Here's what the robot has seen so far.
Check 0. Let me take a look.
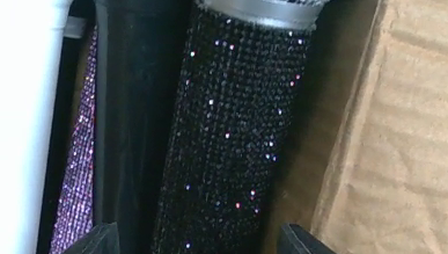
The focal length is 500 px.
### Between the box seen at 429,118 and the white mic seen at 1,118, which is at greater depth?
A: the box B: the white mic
B

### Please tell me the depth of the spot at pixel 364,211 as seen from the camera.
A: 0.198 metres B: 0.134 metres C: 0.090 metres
B

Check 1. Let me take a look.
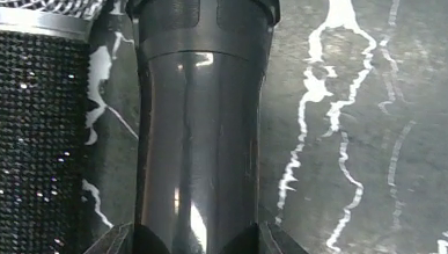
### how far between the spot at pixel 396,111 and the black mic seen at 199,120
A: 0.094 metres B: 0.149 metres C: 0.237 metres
A

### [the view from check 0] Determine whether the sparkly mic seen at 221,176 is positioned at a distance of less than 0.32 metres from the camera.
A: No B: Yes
B

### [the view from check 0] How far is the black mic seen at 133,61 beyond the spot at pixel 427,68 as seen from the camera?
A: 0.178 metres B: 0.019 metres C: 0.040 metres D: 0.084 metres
C

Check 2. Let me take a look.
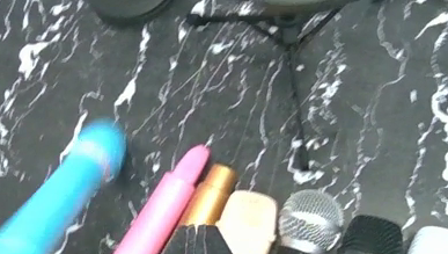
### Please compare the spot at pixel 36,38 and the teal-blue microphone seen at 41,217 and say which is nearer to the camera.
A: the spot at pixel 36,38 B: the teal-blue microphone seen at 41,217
B

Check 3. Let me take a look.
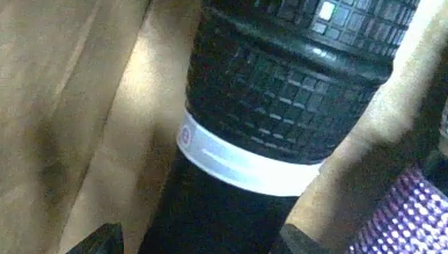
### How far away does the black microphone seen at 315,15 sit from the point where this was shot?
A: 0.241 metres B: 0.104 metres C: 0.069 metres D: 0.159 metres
B

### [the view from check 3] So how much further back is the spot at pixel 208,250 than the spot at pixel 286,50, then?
0.021 metres.

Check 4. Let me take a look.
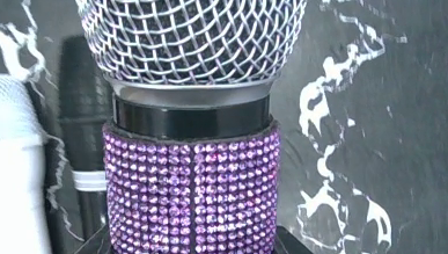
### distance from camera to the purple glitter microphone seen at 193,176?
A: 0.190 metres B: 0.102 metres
B

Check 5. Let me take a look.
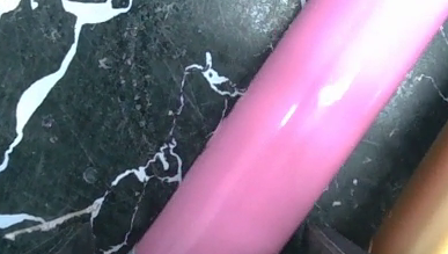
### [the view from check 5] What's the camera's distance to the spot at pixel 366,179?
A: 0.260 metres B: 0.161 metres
B

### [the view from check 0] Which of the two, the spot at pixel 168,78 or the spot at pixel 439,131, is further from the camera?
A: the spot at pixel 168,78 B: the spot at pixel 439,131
A

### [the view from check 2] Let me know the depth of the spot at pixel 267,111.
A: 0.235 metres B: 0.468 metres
B

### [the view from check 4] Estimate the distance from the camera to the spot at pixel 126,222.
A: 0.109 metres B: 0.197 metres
A

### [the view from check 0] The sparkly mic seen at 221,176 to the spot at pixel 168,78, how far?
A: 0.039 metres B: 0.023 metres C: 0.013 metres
A

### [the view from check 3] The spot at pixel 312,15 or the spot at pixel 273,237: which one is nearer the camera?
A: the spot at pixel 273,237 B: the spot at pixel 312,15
B

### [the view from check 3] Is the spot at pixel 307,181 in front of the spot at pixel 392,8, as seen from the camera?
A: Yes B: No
B

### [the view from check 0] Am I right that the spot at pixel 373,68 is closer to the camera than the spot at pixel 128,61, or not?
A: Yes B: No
A

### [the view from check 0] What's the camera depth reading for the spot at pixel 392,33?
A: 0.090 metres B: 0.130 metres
B

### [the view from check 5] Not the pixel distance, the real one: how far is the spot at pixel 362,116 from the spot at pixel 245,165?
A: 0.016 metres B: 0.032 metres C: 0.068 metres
B

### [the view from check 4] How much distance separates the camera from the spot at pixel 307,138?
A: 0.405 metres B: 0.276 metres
B

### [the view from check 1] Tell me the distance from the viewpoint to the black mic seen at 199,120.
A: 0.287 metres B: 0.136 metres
B

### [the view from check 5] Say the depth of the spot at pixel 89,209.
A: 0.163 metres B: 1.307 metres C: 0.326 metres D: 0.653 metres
A

